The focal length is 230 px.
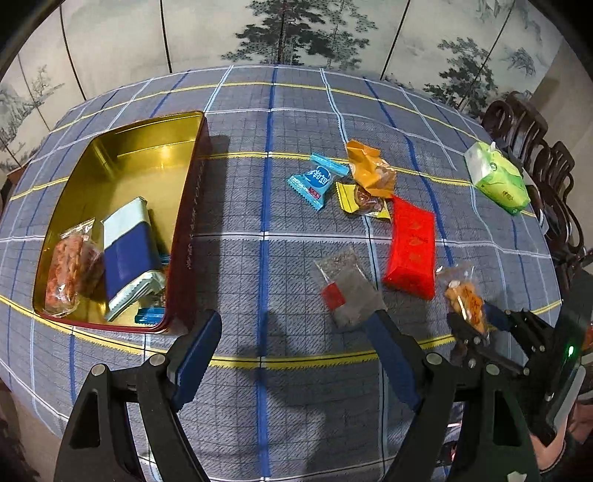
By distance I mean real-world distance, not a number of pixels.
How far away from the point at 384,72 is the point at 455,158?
810 mm

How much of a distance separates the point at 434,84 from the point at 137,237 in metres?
1.31

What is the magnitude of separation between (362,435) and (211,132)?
379 millimetres

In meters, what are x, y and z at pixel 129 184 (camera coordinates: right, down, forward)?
(-0.206, -0.084, 0.218)

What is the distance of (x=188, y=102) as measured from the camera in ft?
0.98

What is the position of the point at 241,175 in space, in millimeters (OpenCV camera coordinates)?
(-58, -83, 232)

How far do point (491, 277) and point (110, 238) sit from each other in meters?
0.43

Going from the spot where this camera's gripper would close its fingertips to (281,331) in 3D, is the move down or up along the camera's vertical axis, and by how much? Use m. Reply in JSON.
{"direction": "down", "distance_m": 0.027}

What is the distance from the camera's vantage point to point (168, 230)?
199 mm

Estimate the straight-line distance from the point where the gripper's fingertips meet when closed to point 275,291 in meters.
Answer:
0.06

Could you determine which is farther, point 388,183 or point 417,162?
point 417,162

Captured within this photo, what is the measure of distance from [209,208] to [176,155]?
10.3cm

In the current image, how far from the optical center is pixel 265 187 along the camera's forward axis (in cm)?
23.0

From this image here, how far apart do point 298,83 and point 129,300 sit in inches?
17.27

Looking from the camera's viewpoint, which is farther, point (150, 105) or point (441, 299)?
point (150, 105)

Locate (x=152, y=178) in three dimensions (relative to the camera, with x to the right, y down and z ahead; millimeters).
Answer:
(-172, -88, 224)

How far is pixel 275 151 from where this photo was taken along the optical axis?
0.833 ft

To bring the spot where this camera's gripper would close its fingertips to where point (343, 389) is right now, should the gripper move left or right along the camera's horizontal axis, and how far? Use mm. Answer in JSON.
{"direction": "right", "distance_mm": 38}

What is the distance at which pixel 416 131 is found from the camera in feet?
1.08

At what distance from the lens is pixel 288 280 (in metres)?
0.19

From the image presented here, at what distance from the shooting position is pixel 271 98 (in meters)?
0.31

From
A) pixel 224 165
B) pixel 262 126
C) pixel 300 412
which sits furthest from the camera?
pixel 262 126

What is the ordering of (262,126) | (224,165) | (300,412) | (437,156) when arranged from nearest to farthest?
(300,412), (224,165), (262,126), (437,156)

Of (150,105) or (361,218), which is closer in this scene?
(361,218)

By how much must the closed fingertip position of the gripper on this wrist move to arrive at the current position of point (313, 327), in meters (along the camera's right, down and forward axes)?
(0.014, 0.026, 0.047)

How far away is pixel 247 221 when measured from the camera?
0.21 metres

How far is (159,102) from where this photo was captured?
0.30 metres
